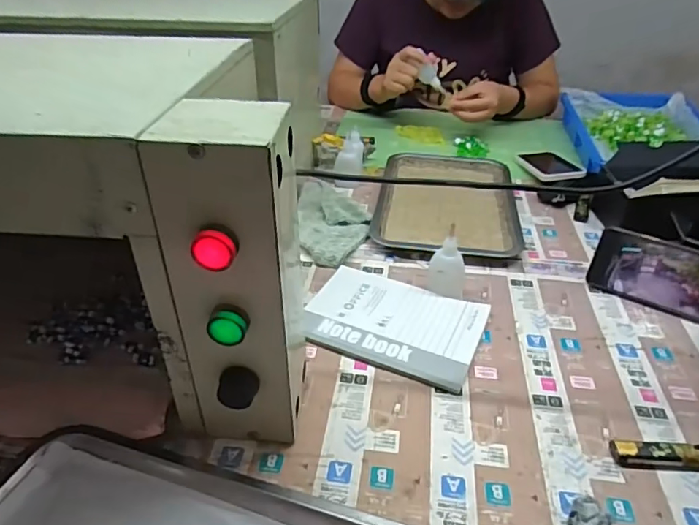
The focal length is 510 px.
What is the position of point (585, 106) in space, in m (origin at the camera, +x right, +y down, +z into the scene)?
(0.471, -0.312, 1.025)

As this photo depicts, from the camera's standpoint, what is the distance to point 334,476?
16.94 inches

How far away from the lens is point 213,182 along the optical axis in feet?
1.033

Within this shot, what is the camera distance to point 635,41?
1.862 metres

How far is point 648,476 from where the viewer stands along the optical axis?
0.433m

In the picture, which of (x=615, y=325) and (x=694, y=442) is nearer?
(x=694, y=442)

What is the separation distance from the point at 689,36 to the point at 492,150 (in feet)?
4.241

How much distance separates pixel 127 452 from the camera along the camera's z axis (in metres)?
0.435

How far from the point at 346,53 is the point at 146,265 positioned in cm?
90.6

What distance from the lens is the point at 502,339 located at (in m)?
0.568

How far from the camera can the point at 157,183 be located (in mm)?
318

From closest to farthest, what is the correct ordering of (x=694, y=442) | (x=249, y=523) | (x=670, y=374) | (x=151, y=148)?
1. (x=151, y=148)
2. (x=249, y=523)
3. (x=694, y=442)
4. (x=670, y=374)

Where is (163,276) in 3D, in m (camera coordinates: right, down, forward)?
(-0.131, 0.010, 0.361)

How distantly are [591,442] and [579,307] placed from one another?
0.630 feet

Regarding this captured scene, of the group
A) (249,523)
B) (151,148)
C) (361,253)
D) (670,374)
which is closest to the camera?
(151,148)

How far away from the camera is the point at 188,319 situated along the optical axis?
38.3 centimetres

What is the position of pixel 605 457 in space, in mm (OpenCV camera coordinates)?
(223, 170, 449)

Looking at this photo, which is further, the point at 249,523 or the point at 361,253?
the point at 361,253

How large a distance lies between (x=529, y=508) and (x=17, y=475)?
0.412 metres

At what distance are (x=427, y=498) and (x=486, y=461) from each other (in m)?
0.067

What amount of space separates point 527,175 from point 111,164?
718 millimetres

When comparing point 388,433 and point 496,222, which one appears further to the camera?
point 496,222

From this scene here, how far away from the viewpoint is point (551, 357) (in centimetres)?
54.7
